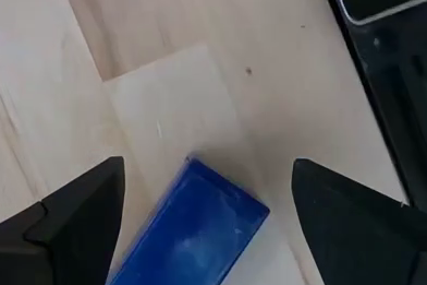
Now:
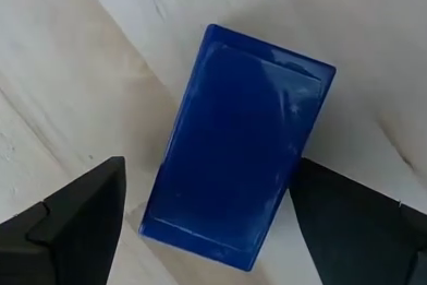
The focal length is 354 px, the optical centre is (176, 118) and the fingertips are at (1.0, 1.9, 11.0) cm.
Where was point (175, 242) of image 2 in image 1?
out of view
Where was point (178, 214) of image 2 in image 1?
out of view
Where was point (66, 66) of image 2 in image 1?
[74, 149]
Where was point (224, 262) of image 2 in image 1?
out of view
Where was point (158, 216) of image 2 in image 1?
out of view
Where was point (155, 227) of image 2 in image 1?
out of view
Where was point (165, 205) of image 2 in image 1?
[127, 283]
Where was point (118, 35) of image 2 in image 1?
[121, 136]
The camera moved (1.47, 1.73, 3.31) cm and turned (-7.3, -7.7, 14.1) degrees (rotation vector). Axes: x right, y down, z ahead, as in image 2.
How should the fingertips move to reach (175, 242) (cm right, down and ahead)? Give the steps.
In image 1: out of view, so can't triangulate
Estimated depth ≈ 9.5 cm
Right of the camera = (x − centre x) × depth ÷ focal length = (175 − 176) × 9.5 ÷ 354 = 0.0 cm
Down from the camera = (y − centre y) × depth ÷ focal length = (242 − 118) × 9.5 ÷ 354 = 3.3 cm
From the fingertips = (right, down, depth) − fingertips = (0.0, 3.3, 9.5) − (1.0, 1.9, 11.0) = (-1.0, 1.4, -1.5) cm
Is that point where the fingertips would close? yes
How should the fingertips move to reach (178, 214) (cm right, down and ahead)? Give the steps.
In image 1: out of view, so can't triangulate
Estimated depth ≈ 9.4 cm
Right of the camera = (x − centre x) × depth ÷ focal length = (178 − 176) × 9.4 ÷ 354 = 0.1 cm
Down from the camera = (y − centre y) × depth ÷ focal length = (214 − 118) × 9.4 ÷ 354 = 2.5 cm
From the fingertips = (right, down, depth) − fingertips = (0.1, 2.5, 9.4) − (1.0, 1.9, 11.0) = (-0.9, 0.6, -1.6) cm
Is that point where the fingertips would close? yes
